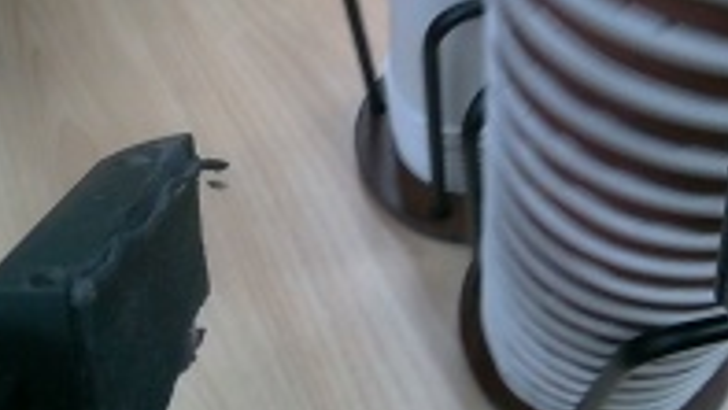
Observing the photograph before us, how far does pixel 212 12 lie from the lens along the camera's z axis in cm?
44.1

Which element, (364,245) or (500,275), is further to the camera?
(364,245)

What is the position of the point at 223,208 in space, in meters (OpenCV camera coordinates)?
(-0.064, 0.001, 0.375)

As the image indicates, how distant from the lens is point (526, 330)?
0.796 feet

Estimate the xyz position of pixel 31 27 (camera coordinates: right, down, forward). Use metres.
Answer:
(-0.187, -0.101, 0.454)

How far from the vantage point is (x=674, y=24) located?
0.122m

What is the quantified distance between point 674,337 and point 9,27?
0.399m

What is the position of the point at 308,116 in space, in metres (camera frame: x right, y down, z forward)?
(-0.027, -0.044, 0.396)

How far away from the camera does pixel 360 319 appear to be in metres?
0.339

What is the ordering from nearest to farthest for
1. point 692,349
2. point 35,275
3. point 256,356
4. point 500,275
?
point 35,275, point 692,349, point 500,275, point 256,356

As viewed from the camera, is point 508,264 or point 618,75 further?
point 508,264

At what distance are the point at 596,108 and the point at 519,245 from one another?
6.8 centimetres

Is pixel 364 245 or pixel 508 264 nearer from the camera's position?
pixel 508 264

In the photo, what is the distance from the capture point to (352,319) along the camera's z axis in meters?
0.339

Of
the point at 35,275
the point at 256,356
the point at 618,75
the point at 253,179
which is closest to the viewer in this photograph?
the point at 35,275

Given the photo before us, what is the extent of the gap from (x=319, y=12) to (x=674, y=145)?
0.314 m

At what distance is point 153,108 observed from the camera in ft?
1.351

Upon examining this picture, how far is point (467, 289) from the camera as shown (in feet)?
1.092

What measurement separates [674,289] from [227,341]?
0.205 metres

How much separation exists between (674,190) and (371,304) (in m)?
0.202

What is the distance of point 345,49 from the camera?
0.416m

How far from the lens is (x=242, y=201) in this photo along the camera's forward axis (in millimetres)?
376

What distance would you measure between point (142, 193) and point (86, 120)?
354 mm
